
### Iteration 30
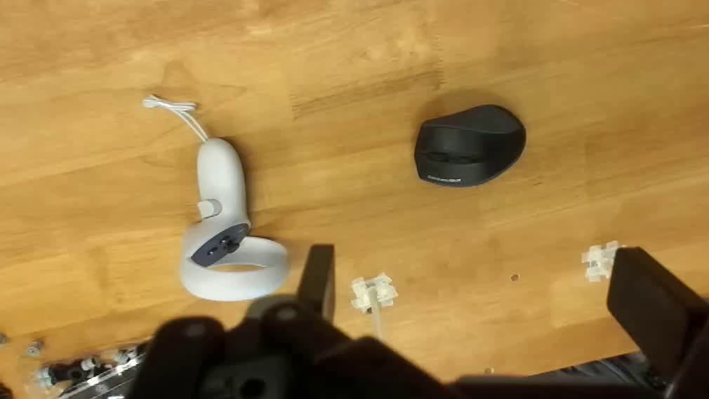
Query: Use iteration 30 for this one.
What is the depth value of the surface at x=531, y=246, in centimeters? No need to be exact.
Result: roughly 54 centimetres

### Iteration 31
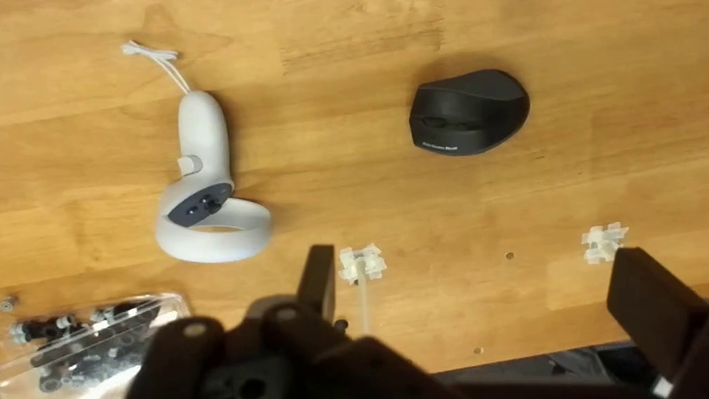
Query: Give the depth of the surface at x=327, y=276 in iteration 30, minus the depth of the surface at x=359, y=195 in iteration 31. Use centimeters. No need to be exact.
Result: -35 centimetres
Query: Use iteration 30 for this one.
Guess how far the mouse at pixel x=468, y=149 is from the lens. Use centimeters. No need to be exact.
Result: roughly 44 centimetres

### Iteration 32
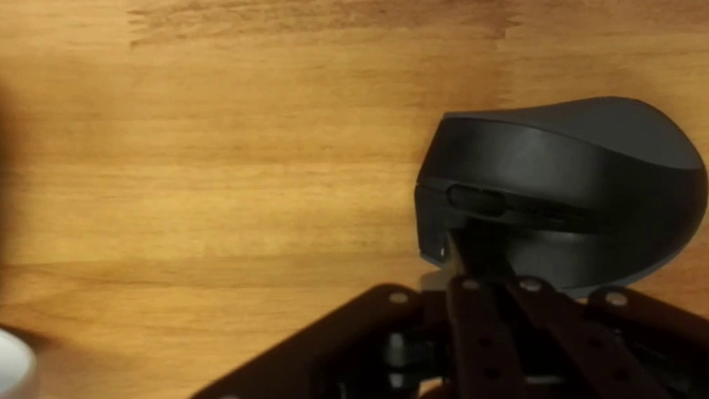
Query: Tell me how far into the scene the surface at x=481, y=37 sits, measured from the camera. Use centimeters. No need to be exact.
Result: roughly 18 centimetres
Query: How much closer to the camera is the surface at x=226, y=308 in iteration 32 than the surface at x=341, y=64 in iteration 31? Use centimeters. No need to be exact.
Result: 22 centimetres

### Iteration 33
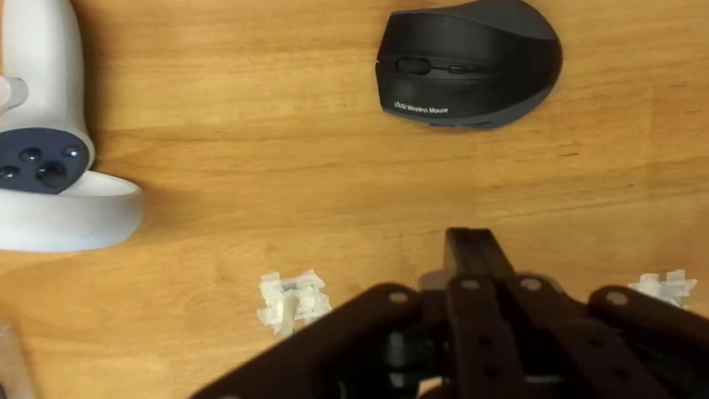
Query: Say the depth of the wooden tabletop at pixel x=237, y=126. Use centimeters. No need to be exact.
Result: roughly 31 centimetres
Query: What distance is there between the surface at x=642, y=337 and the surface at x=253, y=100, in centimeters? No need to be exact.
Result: roughly 24 centimetres
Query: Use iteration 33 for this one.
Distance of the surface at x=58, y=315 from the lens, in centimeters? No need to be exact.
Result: roughly 35 centimetres

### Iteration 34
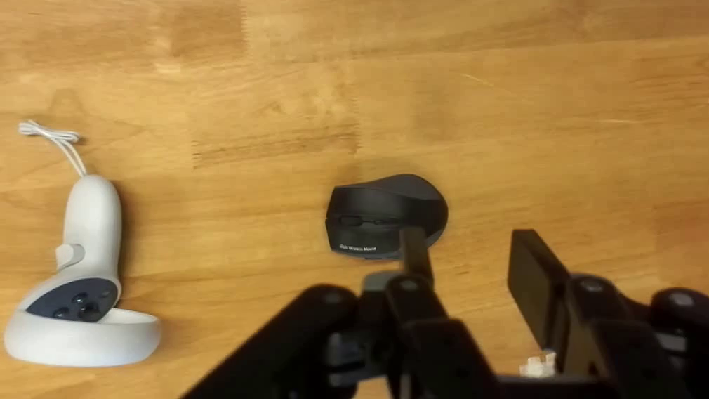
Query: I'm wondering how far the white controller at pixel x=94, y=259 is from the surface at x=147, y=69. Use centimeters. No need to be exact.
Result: roughly 15 centimetres
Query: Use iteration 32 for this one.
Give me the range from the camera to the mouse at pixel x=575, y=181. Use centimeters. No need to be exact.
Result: roughly 16 centimetres
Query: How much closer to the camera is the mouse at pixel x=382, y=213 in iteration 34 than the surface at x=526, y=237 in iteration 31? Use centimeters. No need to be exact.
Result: 12 centimetres
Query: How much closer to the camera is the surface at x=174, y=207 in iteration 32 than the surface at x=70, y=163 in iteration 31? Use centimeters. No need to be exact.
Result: 25 centimetres
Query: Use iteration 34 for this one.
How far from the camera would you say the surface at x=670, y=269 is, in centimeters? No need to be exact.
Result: roughly 48 centimetres
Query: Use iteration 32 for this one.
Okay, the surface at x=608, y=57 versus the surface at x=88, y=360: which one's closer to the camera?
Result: the surface at x=608, y=57
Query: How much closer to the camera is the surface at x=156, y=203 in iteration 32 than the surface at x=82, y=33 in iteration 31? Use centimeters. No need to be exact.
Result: 20 centimetres
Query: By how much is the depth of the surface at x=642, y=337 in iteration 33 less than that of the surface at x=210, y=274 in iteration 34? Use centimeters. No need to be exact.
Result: 31 centimetres
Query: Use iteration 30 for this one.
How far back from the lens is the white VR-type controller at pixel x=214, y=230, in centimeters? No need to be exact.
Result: roughly 44 centimetres
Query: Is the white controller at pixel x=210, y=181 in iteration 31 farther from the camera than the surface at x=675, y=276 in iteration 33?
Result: yes
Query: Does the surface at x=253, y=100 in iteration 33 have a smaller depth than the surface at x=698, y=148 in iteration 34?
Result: yes
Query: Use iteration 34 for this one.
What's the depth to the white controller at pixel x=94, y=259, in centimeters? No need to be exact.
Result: roughly 37 centimetres
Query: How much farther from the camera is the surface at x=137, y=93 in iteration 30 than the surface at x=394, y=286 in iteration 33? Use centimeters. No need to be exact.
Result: 31 centimetres
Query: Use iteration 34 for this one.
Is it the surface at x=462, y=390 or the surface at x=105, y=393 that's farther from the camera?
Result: the surface at x=105, y=393
